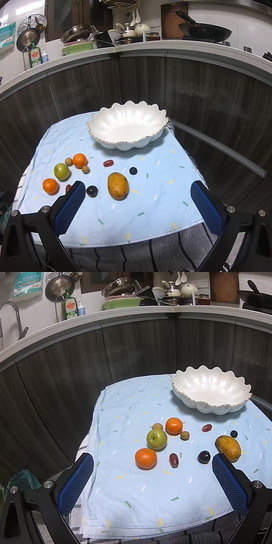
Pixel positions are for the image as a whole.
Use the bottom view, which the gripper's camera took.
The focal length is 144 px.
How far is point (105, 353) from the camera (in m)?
0.59
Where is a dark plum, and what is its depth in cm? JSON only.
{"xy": [204, 456], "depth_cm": 28.6}
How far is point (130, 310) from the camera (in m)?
0.53
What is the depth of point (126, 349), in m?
0.65
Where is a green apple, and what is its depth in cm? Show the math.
Pixel: (156, 438)
Edges: (146, 439), (167, 439)
Size in pixels = 167 − 146 = 21 px
Actual size ≈ 4.7 cm
Distance from the camera = focal length × actual size / size in pixels = 144 × 4.7 / 21 = 32.2 cm
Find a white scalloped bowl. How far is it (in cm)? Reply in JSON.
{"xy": [212, 391], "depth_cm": 52.1}
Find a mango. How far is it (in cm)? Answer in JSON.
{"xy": [229, 448], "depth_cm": 27.9}
